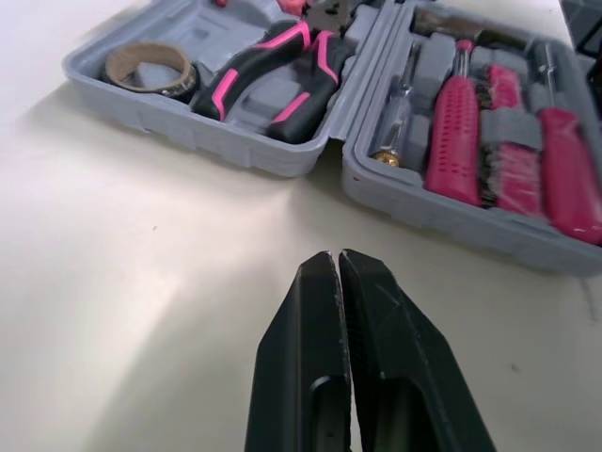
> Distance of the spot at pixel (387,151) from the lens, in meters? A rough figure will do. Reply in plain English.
The spot at pixel (387,151) is at a depth of 0.16 meters.
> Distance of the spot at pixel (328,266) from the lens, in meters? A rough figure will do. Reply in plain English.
The spot at pixel (328,266) is at a depth of 0.08 meters.
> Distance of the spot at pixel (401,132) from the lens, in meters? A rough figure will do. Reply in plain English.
The spot at pixel (401,132) is at a depth of 0.17 meters.
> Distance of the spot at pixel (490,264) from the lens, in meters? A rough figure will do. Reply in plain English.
The spot at pixel (490,264) is at a depth of 0.15 meters.
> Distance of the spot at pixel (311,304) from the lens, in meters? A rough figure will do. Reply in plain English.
The spot at pixel (311,304) is at a depth of 0.07 meters.
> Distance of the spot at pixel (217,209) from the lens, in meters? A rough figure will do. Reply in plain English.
The spot at pixel (217,209) is at a depth of 0.14 meters.
